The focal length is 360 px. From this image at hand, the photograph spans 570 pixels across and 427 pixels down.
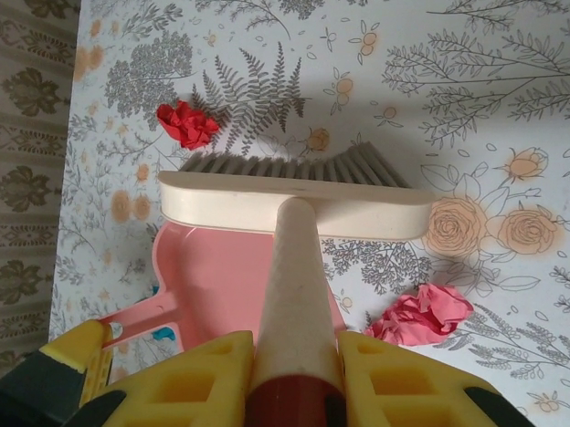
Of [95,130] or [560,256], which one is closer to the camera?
[560,256]

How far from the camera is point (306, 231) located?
0.149 m

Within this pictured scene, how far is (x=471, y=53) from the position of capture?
22.1 cm

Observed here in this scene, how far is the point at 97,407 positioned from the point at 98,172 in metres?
0.448

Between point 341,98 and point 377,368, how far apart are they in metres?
0.232

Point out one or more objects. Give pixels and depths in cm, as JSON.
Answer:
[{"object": "brush", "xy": [291, 191], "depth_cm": 18.6}]

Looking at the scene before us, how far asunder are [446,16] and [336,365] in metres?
0.240

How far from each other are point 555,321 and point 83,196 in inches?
19.90

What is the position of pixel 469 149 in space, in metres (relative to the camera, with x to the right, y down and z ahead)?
(0.116, -0.041, 0.222)

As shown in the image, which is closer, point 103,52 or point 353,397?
point 353,397

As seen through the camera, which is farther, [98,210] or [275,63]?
[98,210]

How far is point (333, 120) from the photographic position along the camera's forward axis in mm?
273

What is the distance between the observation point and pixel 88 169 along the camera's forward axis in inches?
18.29

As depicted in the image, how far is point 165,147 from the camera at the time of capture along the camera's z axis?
380mm

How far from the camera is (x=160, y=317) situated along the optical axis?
0.283 m

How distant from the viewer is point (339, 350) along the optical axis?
9.1cm

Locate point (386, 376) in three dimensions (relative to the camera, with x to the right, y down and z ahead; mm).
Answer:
(21, 33, 72)

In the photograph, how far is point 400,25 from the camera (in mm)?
246
